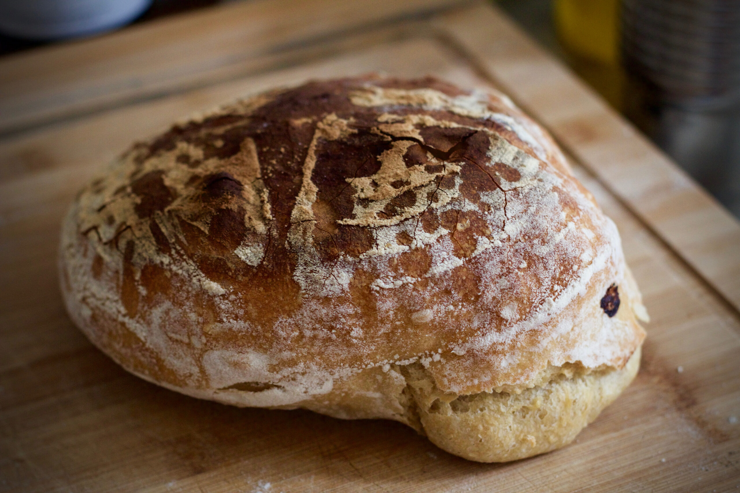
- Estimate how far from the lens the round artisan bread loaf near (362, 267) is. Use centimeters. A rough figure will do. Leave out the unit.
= 43
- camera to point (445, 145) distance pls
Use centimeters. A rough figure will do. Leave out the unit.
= 46
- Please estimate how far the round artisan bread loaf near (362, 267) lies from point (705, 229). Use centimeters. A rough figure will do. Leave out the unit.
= 20
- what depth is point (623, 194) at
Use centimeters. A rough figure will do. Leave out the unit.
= 56
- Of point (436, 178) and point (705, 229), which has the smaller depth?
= point (436, 178)
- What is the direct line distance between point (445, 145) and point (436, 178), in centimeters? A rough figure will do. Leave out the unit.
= 2
